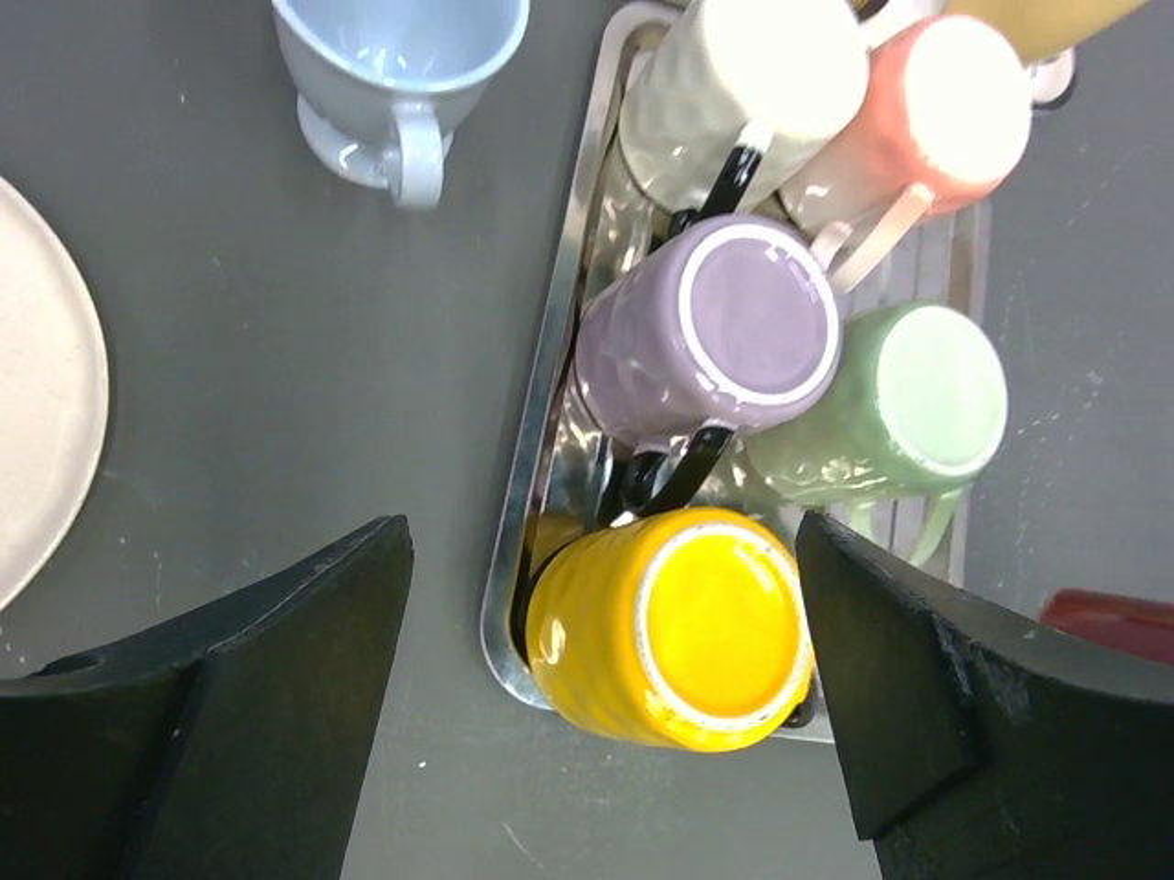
Along the image's horizontal, which way should someone push the lilac mug at (710,343) to move it toward the green mug at (907,422), left or right?
right
Turning the picture a quarter turn counterclockwise, is the green mug at (907,422) then above or below the yellow mug at (666,627)?
above
